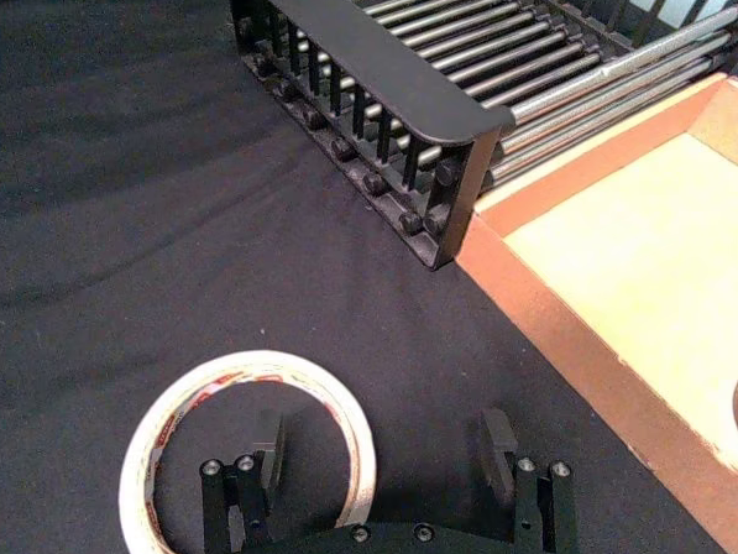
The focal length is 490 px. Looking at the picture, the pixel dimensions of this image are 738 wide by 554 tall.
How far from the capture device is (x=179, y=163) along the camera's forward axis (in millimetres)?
278

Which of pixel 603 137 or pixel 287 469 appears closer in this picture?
pixel 287 469

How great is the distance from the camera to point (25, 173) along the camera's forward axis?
10.63 inches

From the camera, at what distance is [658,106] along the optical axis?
264 mm

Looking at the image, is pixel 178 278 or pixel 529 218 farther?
pixel 529 218

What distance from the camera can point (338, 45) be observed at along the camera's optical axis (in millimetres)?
199

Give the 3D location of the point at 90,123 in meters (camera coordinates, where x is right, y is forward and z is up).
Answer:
(-0.171, 0.296, 0.095)

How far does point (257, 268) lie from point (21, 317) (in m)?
0.11

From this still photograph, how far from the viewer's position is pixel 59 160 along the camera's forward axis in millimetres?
277

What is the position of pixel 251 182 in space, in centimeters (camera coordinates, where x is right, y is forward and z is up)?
(-6.6, 27.2, 5.3)

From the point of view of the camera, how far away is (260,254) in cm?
24.4

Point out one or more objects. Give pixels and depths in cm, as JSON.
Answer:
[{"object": "shallow brown cardboard tray", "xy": [610, 383], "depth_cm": 19.1}]

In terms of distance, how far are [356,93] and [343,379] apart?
14.1 centimetres

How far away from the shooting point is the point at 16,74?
1.052 feet

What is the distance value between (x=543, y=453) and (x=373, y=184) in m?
0.15

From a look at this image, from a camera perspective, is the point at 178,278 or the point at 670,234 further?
the point at 670,234

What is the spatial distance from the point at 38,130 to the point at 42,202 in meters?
0.06

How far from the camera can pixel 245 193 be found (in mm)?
267
